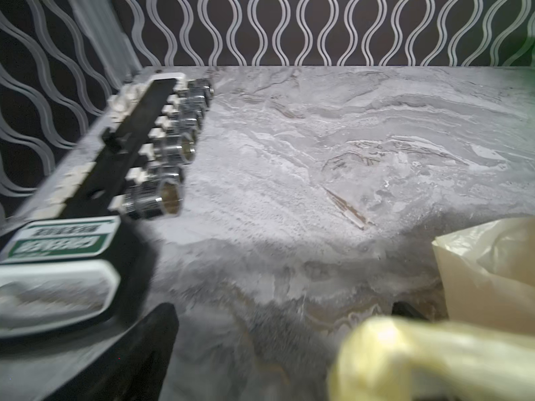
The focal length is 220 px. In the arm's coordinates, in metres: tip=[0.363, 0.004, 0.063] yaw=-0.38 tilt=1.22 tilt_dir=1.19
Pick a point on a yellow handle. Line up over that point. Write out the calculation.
Yellow handle: at (473, 357)
Going straight down, the gripper lands at: (286, 347)
Offset right in the image ≈ 0.053 m
Offset up in the image ≈ -0.017 m
Image right, in the arm's axes = (cos(yaw), sin(yaw)) = (cos(-0.38), sin(-0.38)) = (0.929, -0.371)
Image up, in the arm's axes = (-sin(yaw), cos(yaw)) = (0.371, 0.929)
Move = offset right × image right + offset up × image up = 0.053 × (0.929, -0.371) + (-0.017) × (0.371, 0.929) = (0.043, -0.035) m
New position = tip + move = (0.363, 0.004) + (0.043, -0.035) = (0.406, -0.031) m
Length of the move = √(0.043² + (-0.035)²) = 0.055 m
Lined up before moving (within 0.02 m)? 0.055 ≥ 0.02, so no
